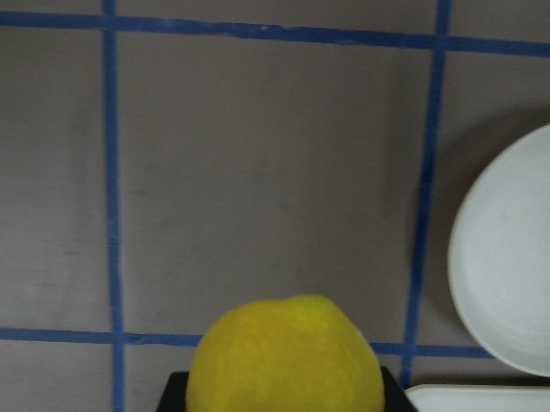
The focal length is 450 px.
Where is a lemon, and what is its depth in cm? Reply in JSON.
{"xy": [286, 384], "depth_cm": 12.5}
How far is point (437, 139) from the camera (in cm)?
33.5
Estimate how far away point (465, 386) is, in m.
0.37
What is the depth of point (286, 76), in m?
0.32
